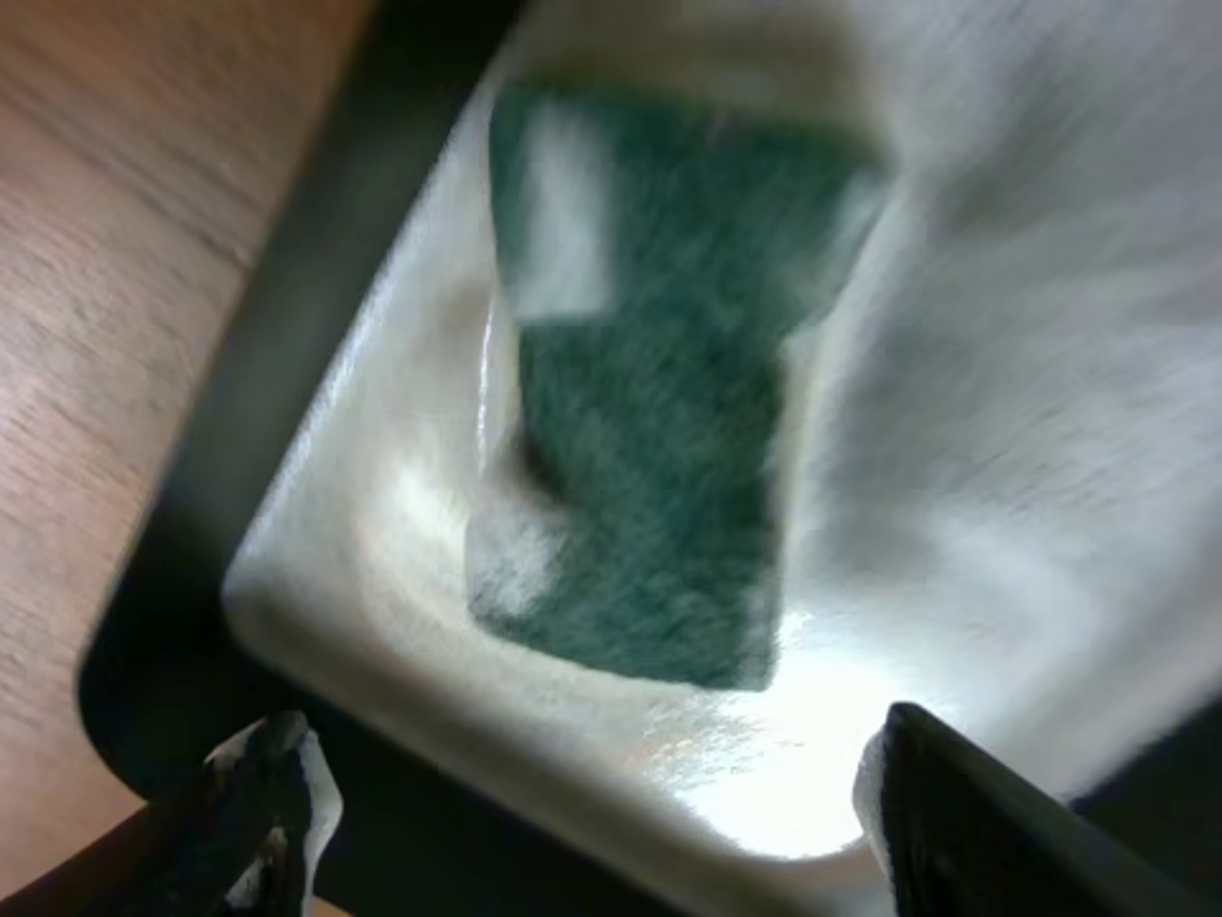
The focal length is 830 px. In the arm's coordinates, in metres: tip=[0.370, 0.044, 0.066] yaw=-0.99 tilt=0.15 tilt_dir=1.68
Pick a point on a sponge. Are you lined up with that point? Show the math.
Sponge: at (653, 436)
Where the gripper would land: (629, 584)
Gap right in the image: about 0.003 m
Gap up in the image: about 0.024 m
Image right, in the arm's axes = (cos(yaw), sin(yaw)) = (cos(-0.99), sin(-0.99)) = (0.549, -0.836)
Image up, in the arm's axes = (-sin(yaw), cos(yaw)) = (0.836, 0.549)
Move = gap right * image right + gap up * image up = 0.003 * (0.549, -0.836) + 0.024 * (0.836, 0.549) = (0.022, 0.011) m
Target = tip + move = (0.370, 0.044) + (0.022, 0.011) = (0.392, 0.055) m
Distance to move = sqrt(0.022^2 + 0.011^2) = 0.025 m
Lined up (within 0.02 m)? 0.025 >= 0.02, so no
